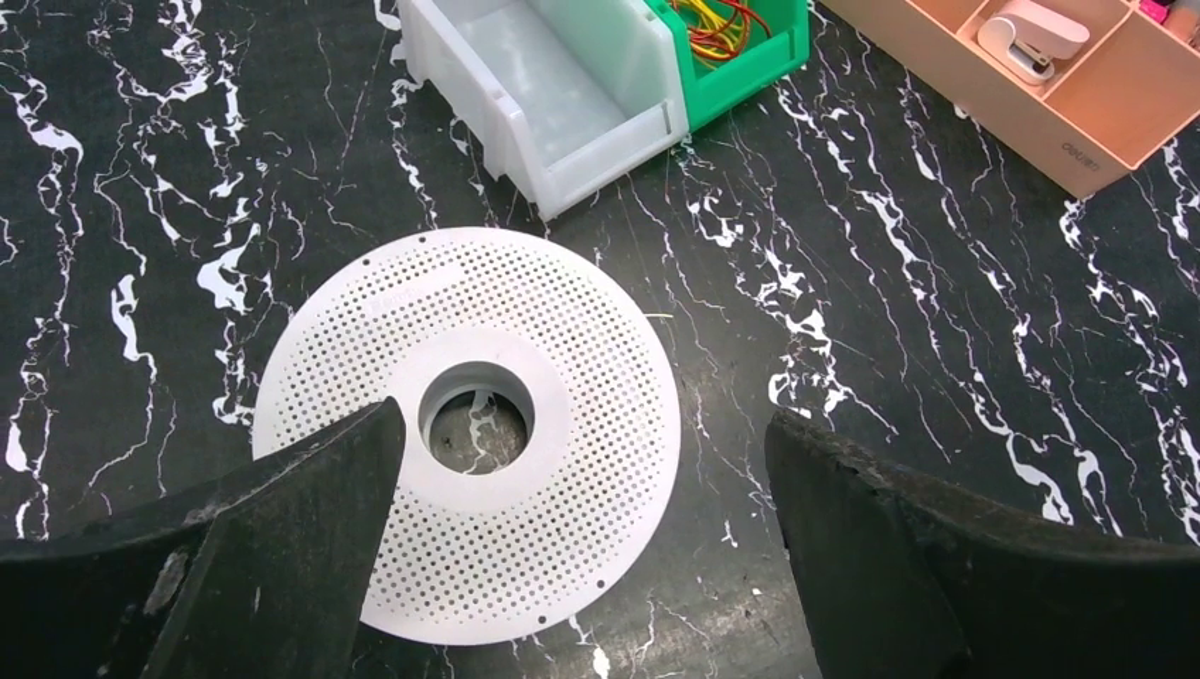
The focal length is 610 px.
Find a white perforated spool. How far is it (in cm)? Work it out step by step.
Pixel: (510, 545)
Edge pixels: (363, 257), (590, 600)
Span in pixels = √((590 − 363)² + (600 − 257)²) = 411 px
Real span ≈ 19.8 cm
Distance = focal length × real span ÷ span in pixels = 610 × 19.8 ÷ 411 = 29.4 cm
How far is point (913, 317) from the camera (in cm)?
42.4
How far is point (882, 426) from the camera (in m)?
0.395
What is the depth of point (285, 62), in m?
0.407
